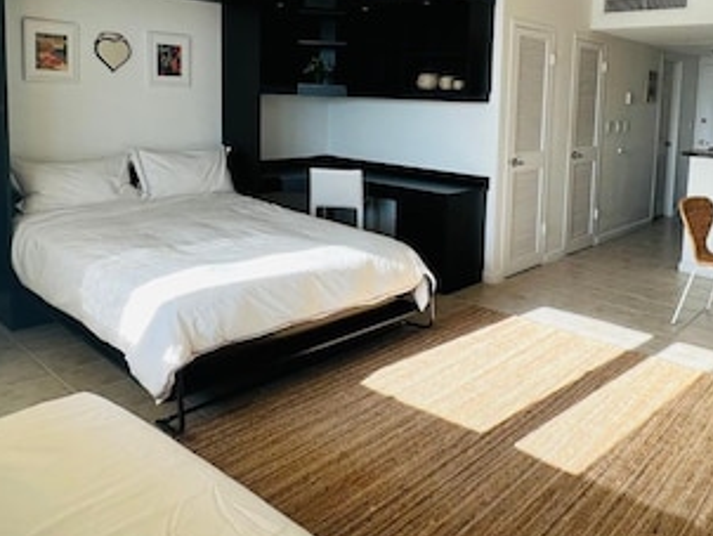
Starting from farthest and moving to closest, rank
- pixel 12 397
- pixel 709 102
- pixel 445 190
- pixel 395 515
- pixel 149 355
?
1. pixel 709 102
2. pixel 445 190
3. pixel 12 397
4. pixel 149 355
5. pixel 395 515

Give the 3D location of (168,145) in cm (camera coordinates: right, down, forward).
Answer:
(-142, -100, 495)

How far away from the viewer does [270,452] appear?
2729 mm

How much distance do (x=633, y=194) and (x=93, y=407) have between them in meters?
5.95

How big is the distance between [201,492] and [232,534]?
169 mm

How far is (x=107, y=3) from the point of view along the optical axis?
14.4 ft

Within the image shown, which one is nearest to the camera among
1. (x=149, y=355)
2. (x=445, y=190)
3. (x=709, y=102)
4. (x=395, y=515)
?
(x=395, y=515)

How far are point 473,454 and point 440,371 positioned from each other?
0.73 m

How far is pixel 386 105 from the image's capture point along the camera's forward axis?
5387mm

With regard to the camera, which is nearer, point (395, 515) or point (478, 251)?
point (395, 515)

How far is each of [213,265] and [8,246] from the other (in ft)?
5.59

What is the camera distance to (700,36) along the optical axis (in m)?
5.18

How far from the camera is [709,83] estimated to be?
6.94 metres

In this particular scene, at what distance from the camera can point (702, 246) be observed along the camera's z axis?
12.3 ft

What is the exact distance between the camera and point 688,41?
5563 millimetres

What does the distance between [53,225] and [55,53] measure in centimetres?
133

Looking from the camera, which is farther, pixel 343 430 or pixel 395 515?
pixel 343 430

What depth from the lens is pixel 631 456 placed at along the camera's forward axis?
2568 mm

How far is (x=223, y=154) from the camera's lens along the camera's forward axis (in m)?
4.93

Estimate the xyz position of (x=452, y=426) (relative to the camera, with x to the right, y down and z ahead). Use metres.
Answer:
(0.45, 0.67, 2.85)

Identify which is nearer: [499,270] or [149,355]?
[149,355]

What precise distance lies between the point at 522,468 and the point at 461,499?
12.4 inches

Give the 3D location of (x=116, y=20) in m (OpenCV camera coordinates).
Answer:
(-1.70, -1.82, 4.47)
